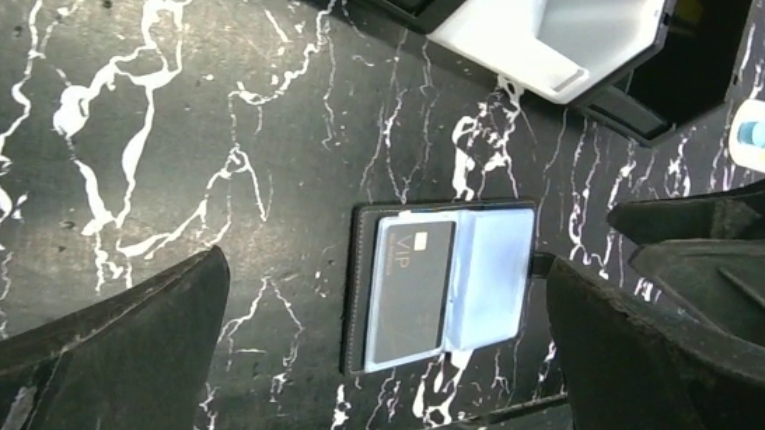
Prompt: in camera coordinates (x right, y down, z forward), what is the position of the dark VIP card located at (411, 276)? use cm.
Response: (1.2, 5.0, 32.9)

